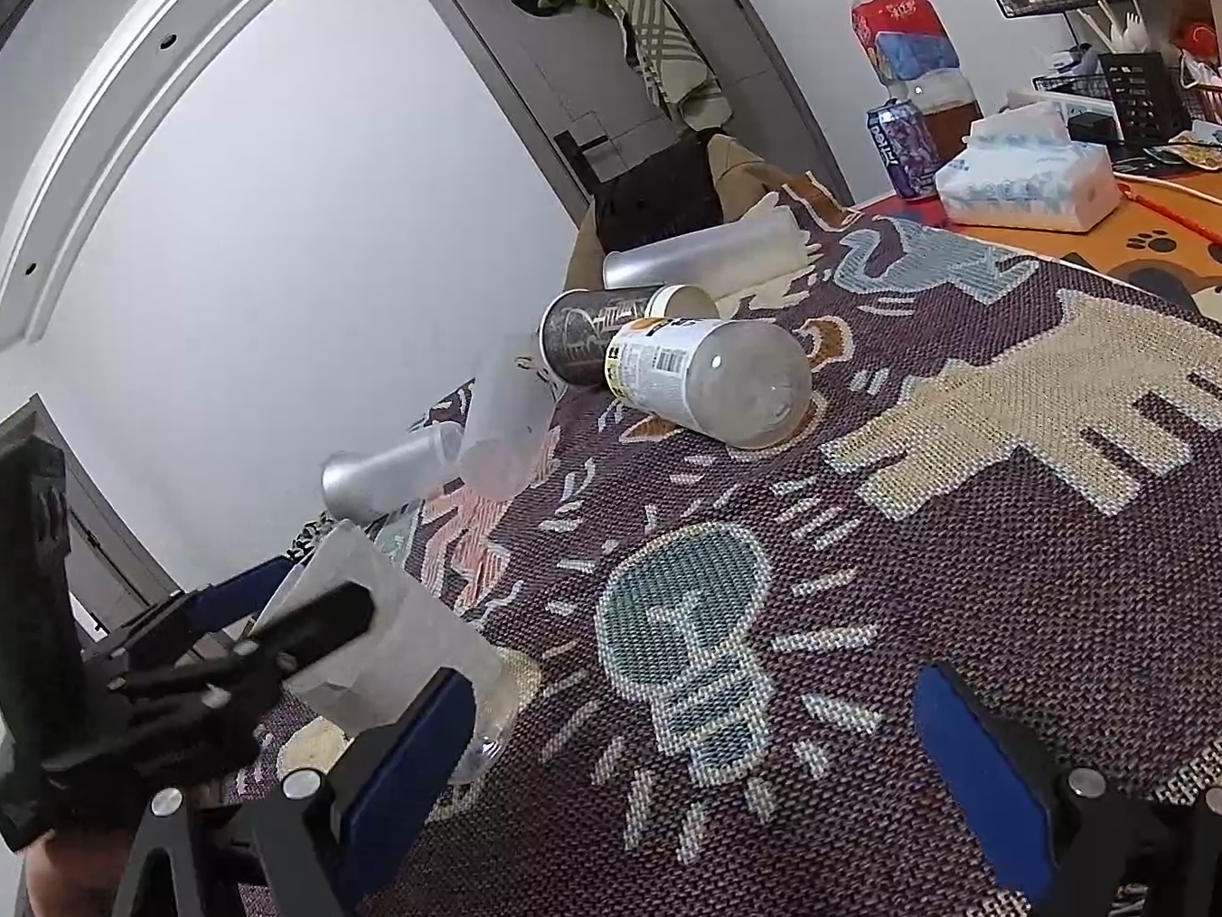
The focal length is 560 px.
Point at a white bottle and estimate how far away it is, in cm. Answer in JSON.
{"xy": [728, 380], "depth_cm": 25.3}
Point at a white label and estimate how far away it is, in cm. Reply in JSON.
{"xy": [648, 355], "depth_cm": 29.4}
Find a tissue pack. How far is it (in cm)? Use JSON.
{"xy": [1019, 172], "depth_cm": 30.8}
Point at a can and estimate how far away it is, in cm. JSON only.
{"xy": [899, 131], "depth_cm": 45.2}
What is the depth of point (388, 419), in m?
1.836
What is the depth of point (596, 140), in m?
1.487
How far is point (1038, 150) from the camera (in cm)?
29.3
